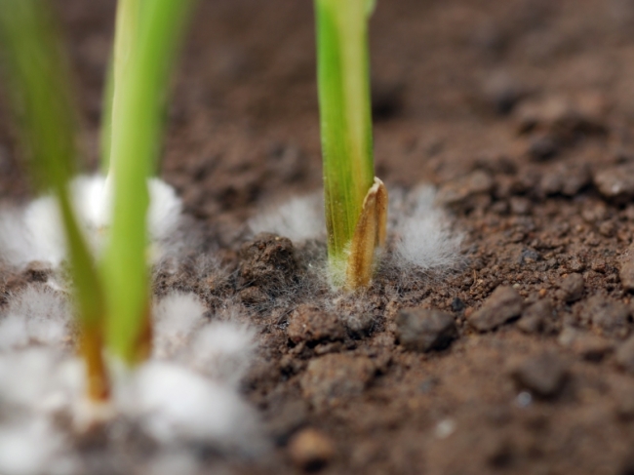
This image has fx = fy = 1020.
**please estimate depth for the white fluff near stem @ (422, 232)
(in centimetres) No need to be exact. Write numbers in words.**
eight centimetres

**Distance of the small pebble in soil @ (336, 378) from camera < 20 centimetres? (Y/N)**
Y

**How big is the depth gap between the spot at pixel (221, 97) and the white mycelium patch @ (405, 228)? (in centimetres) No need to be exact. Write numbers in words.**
three centimetres

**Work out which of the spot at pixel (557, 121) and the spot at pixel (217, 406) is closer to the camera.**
the spot at pixel (217, 406)

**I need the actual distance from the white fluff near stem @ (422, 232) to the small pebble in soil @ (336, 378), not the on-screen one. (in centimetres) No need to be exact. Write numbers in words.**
two centimetres

